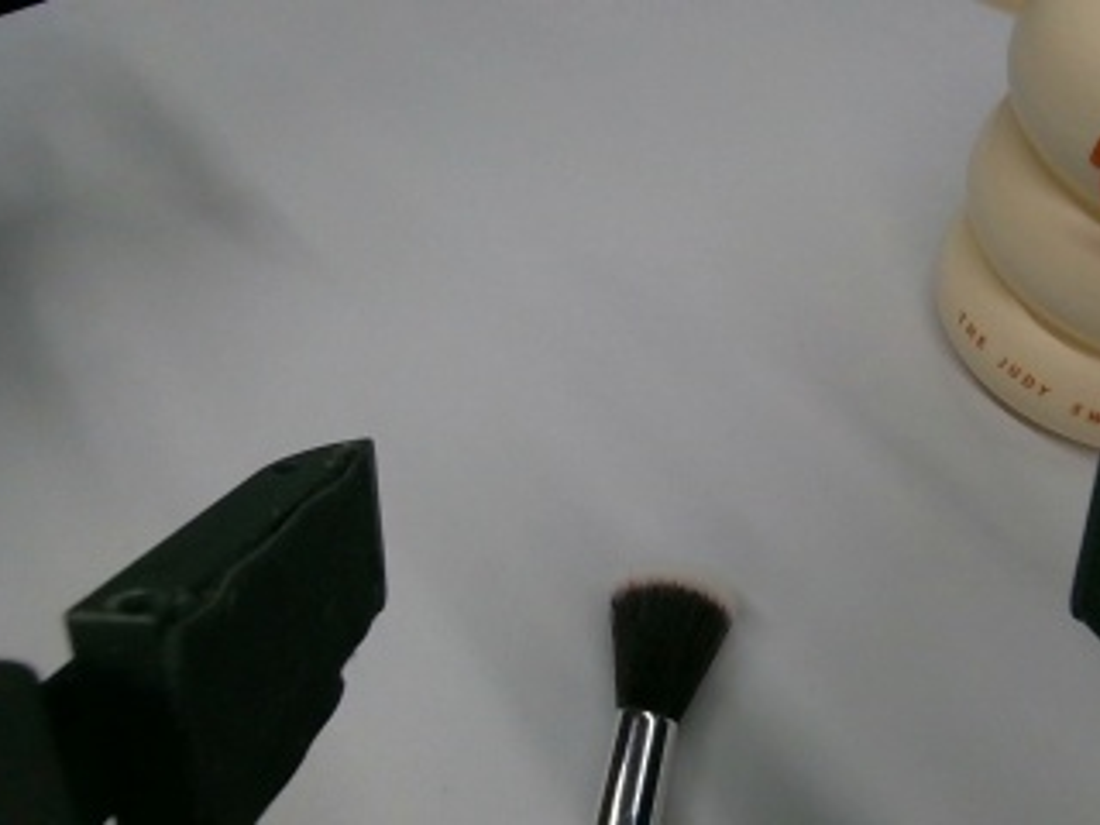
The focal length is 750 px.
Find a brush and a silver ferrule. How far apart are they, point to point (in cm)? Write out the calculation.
Brush: at (672, 620), depth ~ 16.3 cm
Silver ferrule: at (644, 730), depth ~ 15.4 cm
Offset across the image ~ 2.1 cm
Depth offset = 16.3 - 15.4 = 0.9 cm
Distance = sqrt(offset across the image**2 + depth offset**2) = sqrt(2.1**2 + 0.9**2) = 2.3 cm
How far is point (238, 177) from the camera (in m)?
0.289
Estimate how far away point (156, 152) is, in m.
0.301
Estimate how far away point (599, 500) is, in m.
0.198
